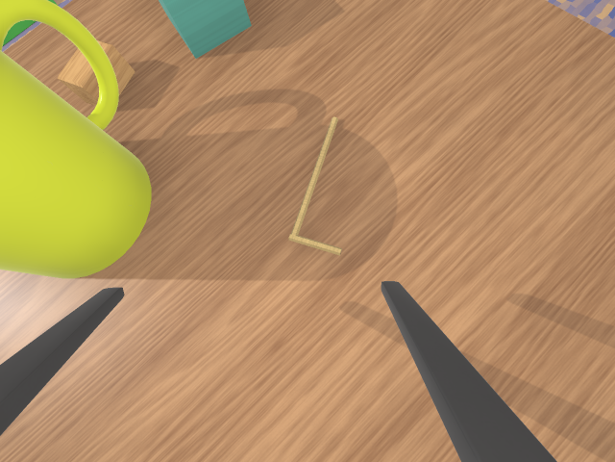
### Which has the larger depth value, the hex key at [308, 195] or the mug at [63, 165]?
The hex key sits farther back.

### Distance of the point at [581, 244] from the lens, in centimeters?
The camera is 15.7 cm from the point at [581, 244].

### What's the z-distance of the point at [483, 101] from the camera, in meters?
The camera is 0.185 m from the point at [483, 101].

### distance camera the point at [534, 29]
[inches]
7.6 in.

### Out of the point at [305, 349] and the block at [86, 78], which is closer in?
Looks like the point at [305, 349].

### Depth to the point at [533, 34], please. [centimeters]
I'd estimate 19.3 cm.

